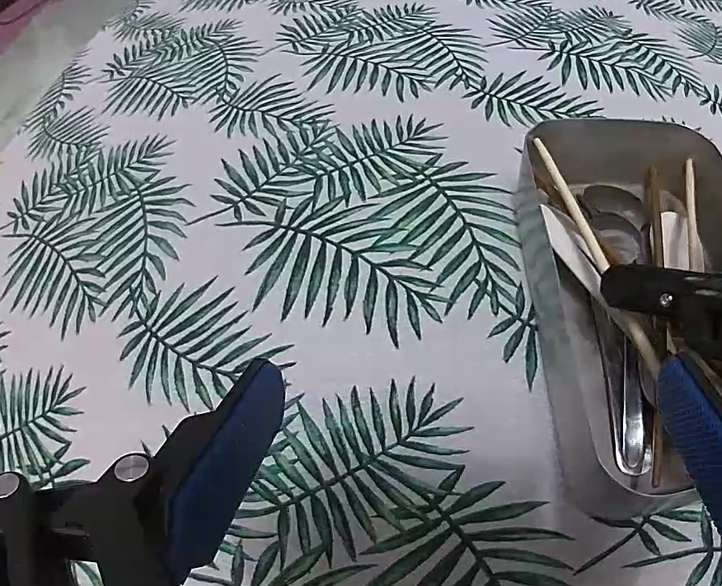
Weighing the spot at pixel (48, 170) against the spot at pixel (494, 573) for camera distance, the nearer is the spot at pixel (494, 573).
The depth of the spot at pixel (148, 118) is 396 millimetres.
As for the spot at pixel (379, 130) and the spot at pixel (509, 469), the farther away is the spot at pixel (379, 130).
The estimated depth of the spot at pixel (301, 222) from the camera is 309 millimetres.
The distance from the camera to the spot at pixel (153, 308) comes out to 285 millimetres.
